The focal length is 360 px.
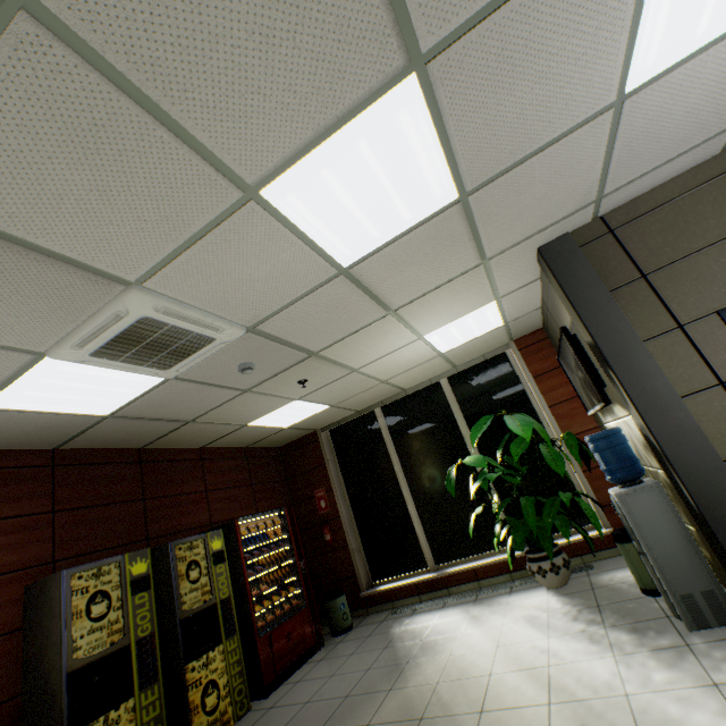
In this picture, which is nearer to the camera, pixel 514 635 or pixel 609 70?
pixel 609 70

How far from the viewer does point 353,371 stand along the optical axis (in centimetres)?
495

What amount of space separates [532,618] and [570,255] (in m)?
3.78

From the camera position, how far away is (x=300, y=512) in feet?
23.4

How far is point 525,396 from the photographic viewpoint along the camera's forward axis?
19.4 ft

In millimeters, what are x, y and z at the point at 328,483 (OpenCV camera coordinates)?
(-665, 2322, 6977)

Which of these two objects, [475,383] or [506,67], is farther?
[475,383]

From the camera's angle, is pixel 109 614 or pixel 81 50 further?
pixel 109 614

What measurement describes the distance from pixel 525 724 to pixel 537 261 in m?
3.74

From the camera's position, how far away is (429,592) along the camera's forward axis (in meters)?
5.79

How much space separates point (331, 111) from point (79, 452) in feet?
15.7

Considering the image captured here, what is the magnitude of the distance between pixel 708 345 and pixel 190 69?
12.2 ft

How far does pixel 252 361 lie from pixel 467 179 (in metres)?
2.55

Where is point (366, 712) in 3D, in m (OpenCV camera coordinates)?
(0.04, 3.10, 3.21)

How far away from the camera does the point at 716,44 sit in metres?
2.03

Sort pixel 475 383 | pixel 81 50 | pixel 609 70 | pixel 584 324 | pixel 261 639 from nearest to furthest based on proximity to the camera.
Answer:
1. pixel 81 50
2. pixel 609 70
3. pixel 584 324
4. pixel 261 639
5. pixel 475 383

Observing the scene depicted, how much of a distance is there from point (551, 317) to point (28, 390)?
5.41 meters

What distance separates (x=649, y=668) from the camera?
2.54 m

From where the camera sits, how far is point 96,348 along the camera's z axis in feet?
8.68

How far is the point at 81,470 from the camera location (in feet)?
14.1

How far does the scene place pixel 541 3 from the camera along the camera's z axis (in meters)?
1.56

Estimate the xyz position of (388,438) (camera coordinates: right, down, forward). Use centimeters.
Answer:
(47, 140, 674)

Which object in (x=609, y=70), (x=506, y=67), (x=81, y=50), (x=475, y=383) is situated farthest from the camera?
(x=475, y=383)
